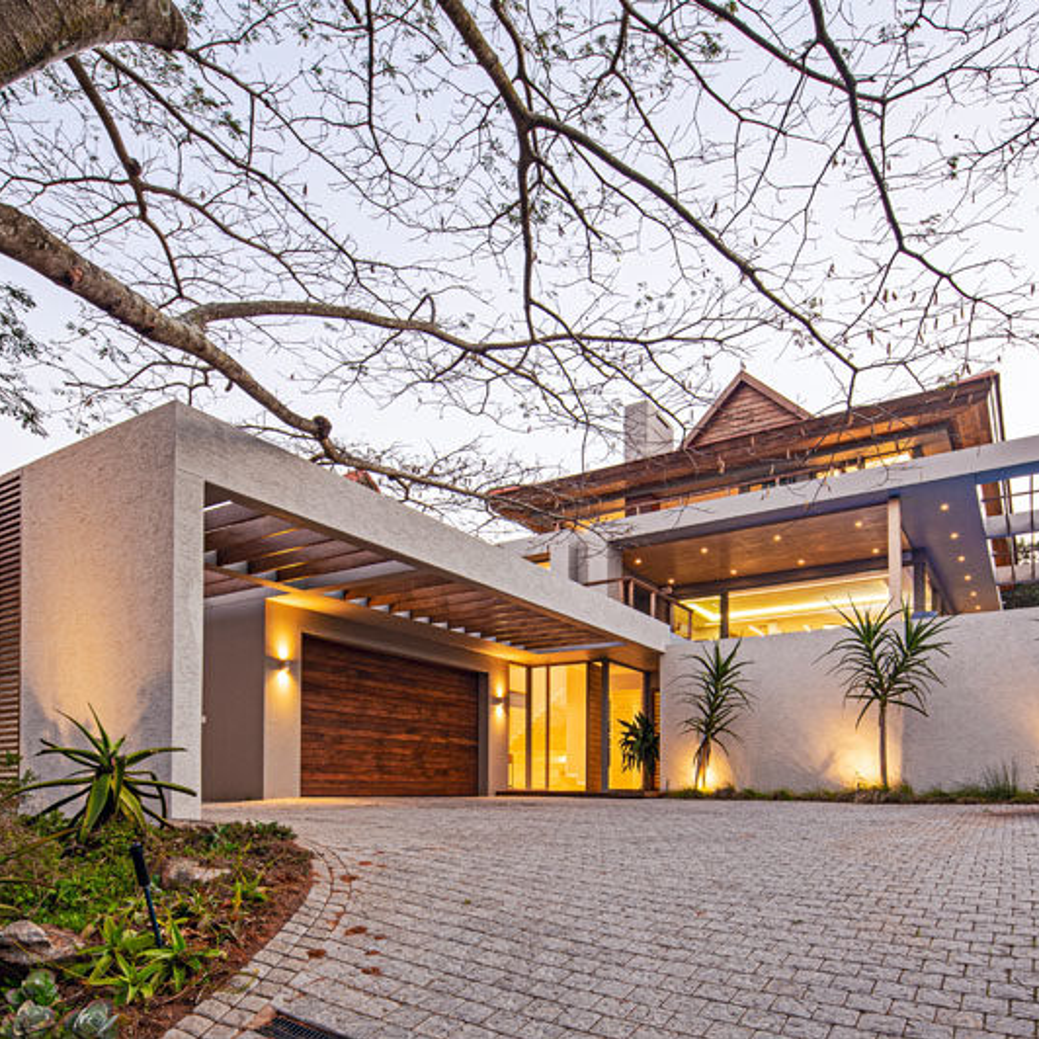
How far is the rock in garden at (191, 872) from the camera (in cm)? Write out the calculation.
Edges: (160, 875), (231, 870)
Real size ≈ 35.5 cm
Size in pixels = √((231 - 160)² + (875 - 870)²) = 71 px
Focal length ≈ 830 px
Distance from the camera = focal length · real size / size in pixels = 830 · 35.5 / 71 = 415.0 cm
